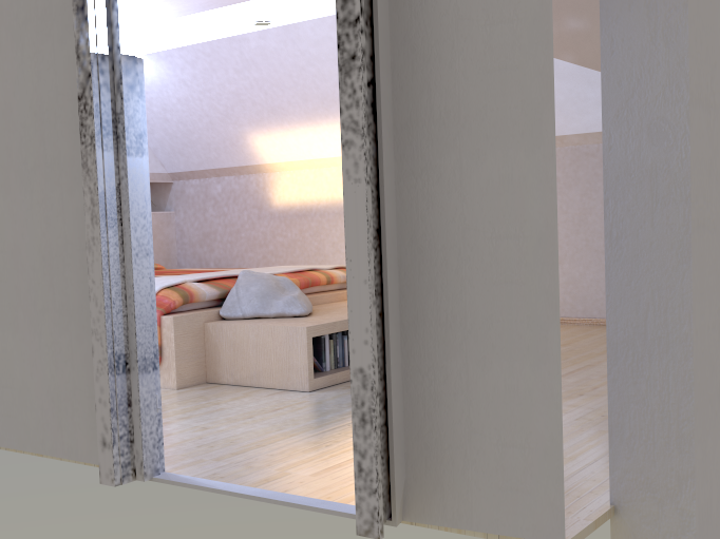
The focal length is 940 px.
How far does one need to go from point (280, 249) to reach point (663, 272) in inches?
229

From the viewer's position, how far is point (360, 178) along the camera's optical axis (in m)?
2.25

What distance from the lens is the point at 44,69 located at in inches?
123

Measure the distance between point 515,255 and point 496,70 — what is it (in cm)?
44

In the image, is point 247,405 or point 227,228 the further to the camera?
point 227,228

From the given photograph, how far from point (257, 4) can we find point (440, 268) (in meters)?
4.81

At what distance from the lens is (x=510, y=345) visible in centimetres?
225

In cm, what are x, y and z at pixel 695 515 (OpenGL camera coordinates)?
(84, -62, -239)

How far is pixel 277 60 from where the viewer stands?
7004mm

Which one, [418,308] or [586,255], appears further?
[586,255]

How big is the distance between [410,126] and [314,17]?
444cm

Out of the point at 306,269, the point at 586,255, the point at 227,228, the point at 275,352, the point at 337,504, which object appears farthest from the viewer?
the point at 227,228

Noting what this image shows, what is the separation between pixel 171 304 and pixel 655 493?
2753 mm

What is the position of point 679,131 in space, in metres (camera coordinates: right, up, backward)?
(0.78, 0.34, -2.36)

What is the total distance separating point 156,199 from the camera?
8.82 m

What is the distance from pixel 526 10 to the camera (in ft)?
7.15

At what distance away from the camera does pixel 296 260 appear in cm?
794

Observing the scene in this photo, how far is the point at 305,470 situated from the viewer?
2921mm

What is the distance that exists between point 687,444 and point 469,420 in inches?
21.9

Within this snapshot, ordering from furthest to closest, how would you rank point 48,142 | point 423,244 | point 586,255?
point 586,255 > point 48,142 > point 423,244

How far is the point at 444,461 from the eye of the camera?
7.77ft

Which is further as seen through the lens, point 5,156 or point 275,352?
point 275,352

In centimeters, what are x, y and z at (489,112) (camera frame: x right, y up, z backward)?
(30, 37, -224)
